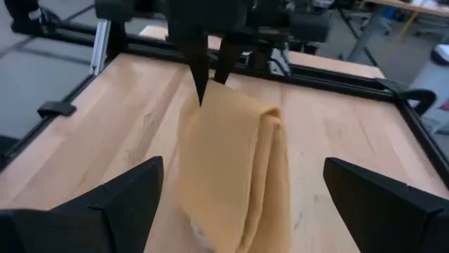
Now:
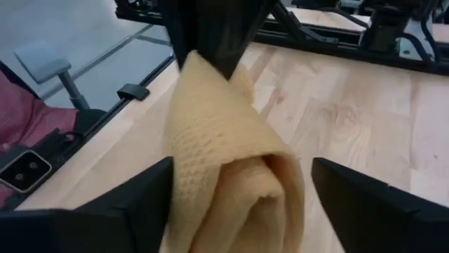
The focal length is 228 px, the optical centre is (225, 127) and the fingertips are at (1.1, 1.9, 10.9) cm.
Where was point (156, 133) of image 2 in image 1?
[92, 143]
